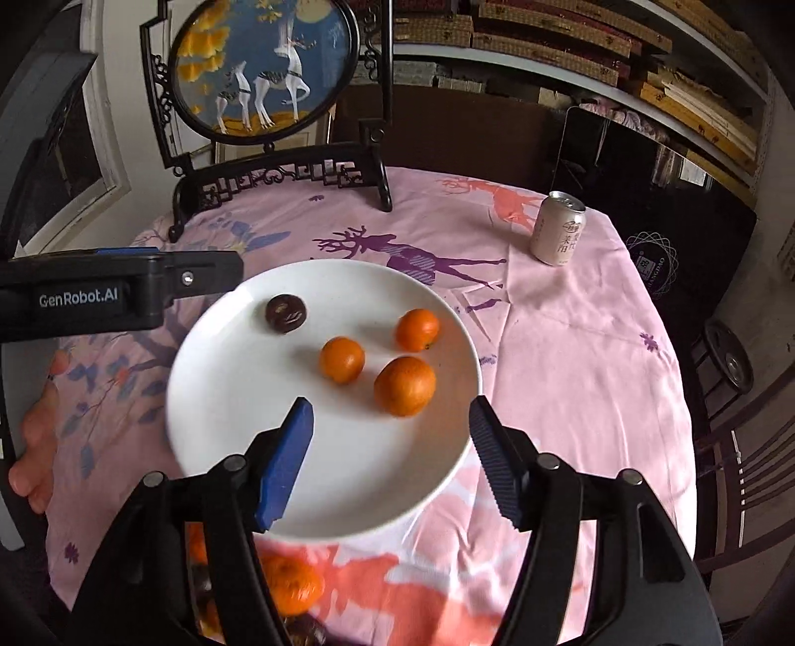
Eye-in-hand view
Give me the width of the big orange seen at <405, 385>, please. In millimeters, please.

Just about 46 millimeters.

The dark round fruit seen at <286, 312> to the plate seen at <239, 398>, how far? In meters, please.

Around 0.089 meters.

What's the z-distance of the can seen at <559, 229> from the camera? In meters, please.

Maybe 0.328 meters.

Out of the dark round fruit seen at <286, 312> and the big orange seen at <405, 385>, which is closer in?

Looks like the big orange.

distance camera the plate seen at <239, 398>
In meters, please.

0.230 meters.

